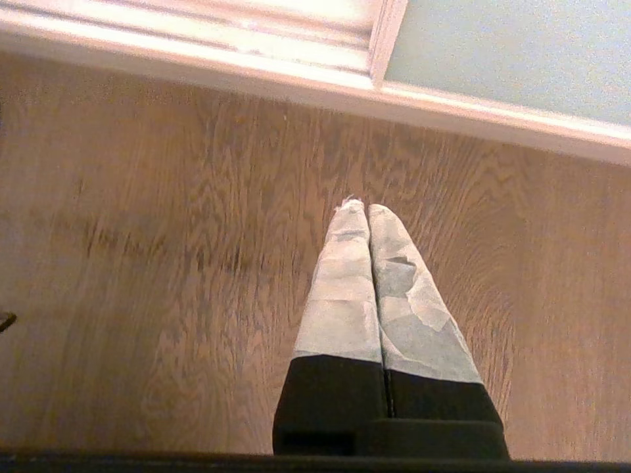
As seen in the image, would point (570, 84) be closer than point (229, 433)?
Yes

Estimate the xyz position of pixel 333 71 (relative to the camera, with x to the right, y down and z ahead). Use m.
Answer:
(0.028, -0.249, 0.640)

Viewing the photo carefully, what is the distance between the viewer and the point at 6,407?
0.615m

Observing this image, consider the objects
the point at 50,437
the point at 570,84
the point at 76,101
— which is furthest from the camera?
the point at 76,101

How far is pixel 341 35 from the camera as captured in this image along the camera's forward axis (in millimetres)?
648

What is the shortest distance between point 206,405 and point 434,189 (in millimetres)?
488

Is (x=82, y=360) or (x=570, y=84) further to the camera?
(x=82, y=360)

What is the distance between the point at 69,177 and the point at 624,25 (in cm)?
76.4

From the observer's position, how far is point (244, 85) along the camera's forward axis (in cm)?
68.8

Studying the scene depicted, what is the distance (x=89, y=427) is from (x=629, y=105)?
0.885 metres

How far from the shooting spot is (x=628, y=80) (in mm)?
515

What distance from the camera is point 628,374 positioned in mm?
652

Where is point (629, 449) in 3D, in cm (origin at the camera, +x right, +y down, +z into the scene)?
(48.4, 32.8, 63.2)

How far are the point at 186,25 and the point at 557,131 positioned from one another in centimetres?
59.0

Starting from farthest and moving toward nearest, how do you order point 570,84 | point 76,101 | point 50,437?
point 76,101
point 50,437
point 570,84

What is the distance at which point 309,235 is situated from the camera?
673mm

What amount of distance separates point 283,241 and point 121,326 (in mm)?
274

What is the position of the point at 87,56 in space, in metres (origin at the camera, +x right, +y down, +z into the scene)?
(-0.365, -0.290, 0.685)

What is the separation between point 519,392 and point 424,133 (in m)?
0.439

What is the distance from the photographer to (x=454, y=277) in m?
0.670

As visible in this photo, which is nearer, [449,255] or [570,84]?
[570,84]

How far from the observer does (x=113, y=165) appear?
680mm

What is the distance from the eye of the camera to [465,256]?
2.219ft
